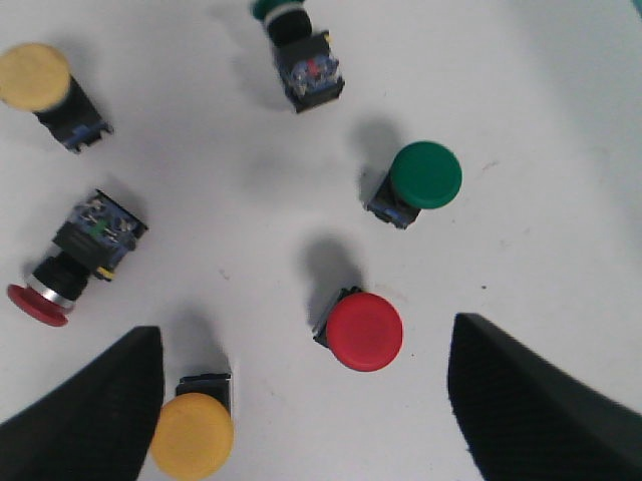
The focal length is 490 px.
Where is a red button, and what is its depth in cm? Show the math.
Pixel: (364, 328)
Edges: (330, 314), (399, 349)
Span in pixels = sqrt((399 - 330)^2 + (349 - 314)^2) = 77 px
True span: about 3.9 cm
Depth = focal length * true span / span in pixels = 490 * 3.9 / 77 = 24.8 cm
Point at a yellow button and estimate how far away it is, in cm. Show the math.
Pixel: (34, 70)
Edges: (35, 43), (35, 110)
Span in pixels = 110 - 43 = 67 px
True span: about 3.5 cm
Depth = focal length * true span / span in pixels = 490 * 3.5 / 67 = 25.6 cm
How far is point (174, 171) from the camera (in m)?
0.32
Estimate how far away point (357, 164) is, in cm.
33.6
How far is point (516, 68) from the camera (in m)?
0.36
